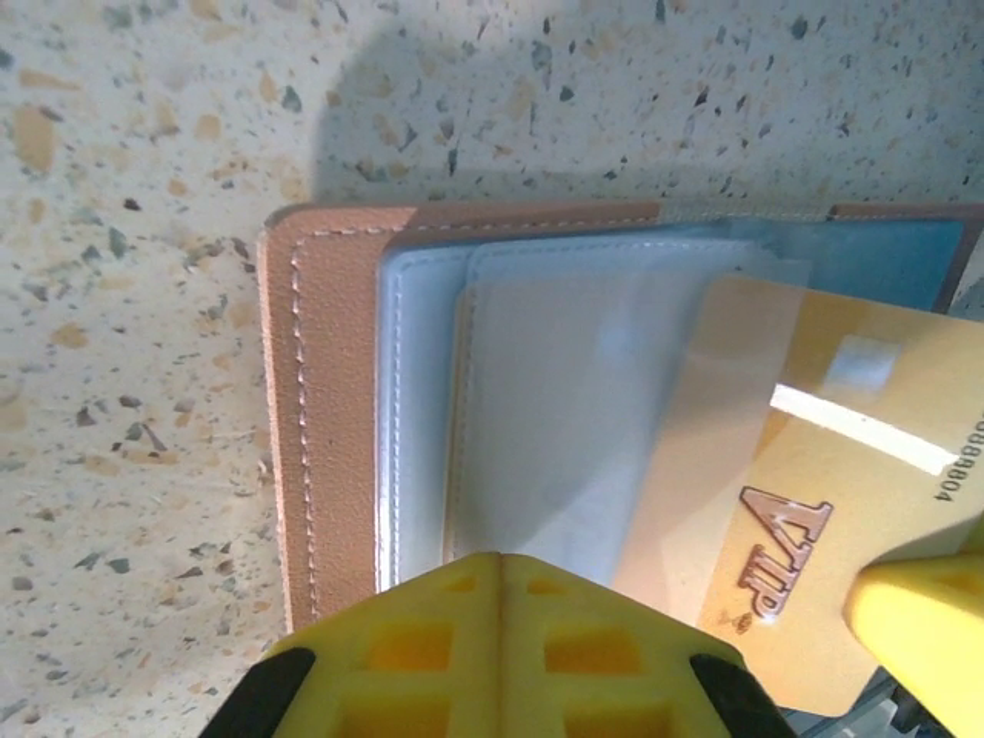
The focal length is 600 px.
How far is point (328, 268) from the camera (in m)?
0.07
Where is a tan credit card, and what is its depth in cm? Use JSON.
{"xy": [818, 452], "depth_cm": 10.2}
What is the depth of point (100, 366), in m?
0.07
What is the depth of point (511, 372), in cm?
8.5
